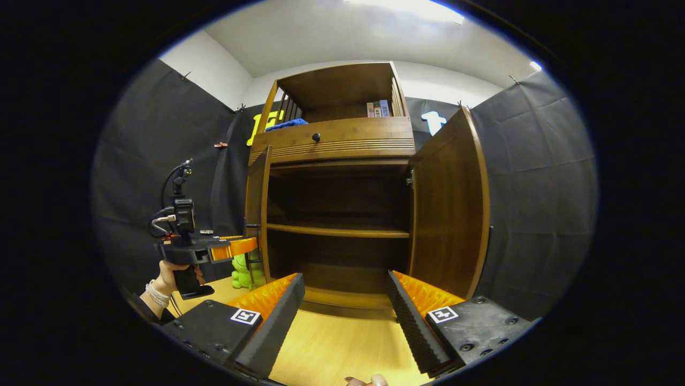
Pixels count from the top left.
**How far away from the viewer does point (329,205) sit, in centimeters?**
84.1 cm

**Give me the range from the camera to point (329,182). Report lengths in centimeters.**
85.4 cm

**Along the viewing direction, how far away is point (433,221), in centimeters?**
28.7 cm

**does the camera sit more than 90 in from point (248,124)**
no

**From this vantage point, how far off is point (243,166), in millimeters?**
1027 mm

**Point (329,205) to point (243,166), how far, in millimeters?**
710 mm

